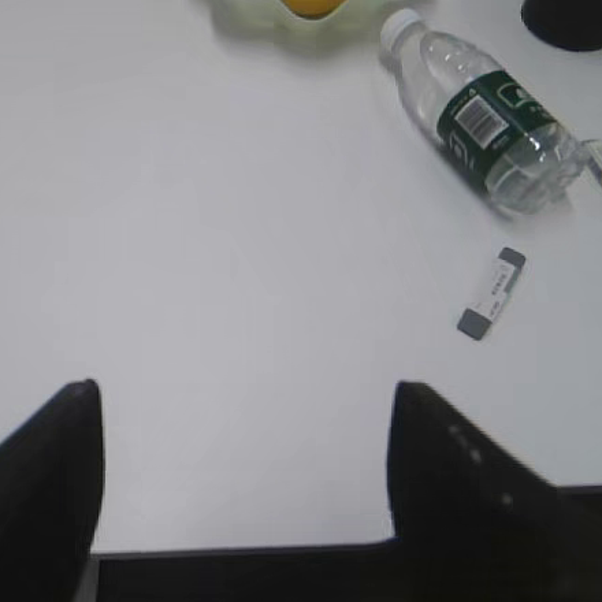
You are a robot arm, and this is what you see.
the bottle located at (461,96) fingertip range: 15.1 inches
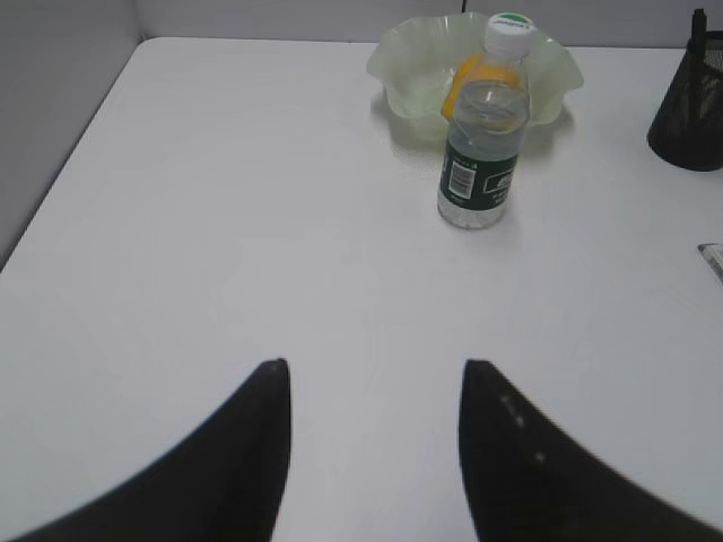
the bottle located at (488,123) fingertip range: 12.7 inches
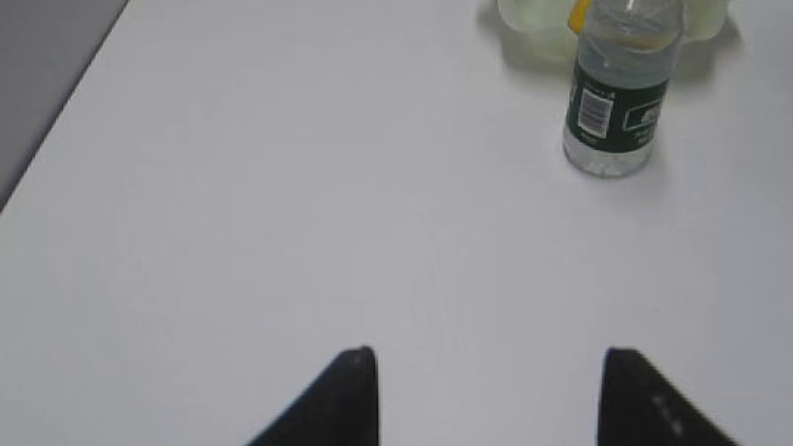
the bottle located at (628,40) fingertip range: 12.7 inches
